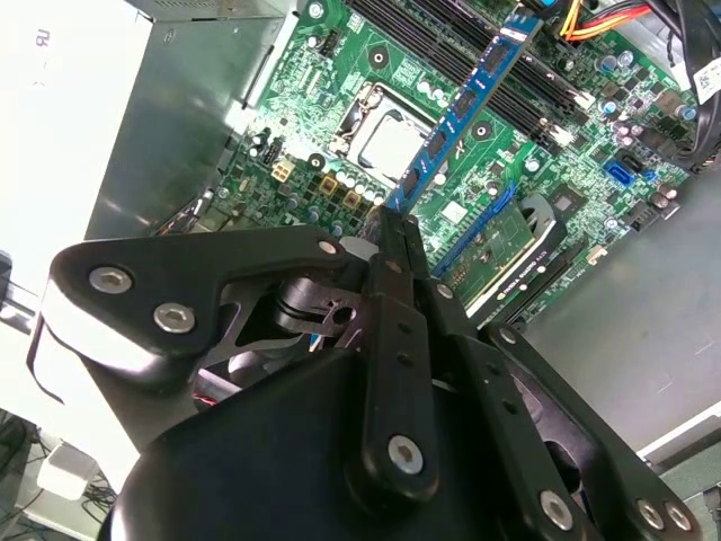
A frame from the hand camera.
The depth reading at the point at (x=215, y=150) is 11 inches.
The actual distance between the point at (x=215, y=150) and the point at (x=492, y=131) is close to 7 inches.
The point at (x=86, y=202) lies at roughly 7 inches from the camera.
